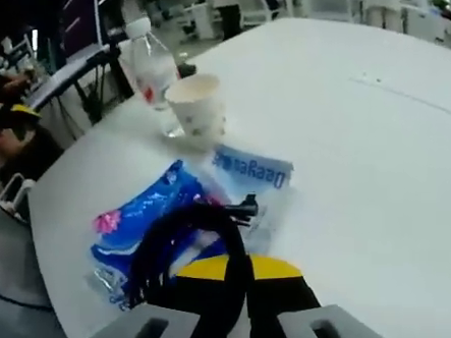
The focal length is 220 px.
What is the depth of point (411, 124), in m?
0.23
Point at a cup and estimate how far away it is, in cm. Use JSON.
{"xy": [193, 97], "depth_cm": 22.7}
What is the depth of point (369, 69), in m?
0.37
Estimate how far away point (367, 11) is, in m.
1.81
